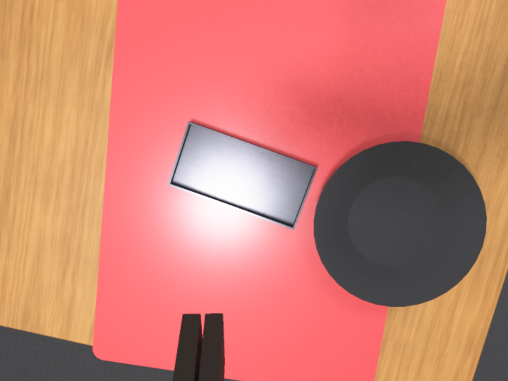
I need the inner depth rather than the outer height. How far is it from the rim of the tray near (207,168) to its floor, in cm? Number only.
0.9
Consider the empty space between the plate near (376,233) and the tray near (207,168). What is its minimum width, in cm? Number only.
1.4
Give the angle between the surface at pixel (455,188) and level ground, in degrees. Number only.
31
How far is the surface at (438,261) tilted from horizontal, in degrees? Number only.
30
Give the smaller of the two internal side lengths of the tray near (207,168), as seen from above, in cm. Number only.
5.7
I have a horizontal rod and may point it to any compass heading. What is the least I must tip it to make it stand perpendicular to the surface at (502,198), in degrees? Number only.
90
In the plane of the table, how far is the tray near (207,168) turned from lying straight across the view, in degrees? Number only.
19
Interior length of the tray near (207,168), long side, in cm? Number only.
11.8
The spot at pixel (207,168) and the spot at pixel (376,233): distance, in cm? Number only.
16.5
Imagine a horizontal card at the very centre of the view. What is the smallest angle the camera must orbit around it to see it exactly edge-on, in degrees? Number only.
80
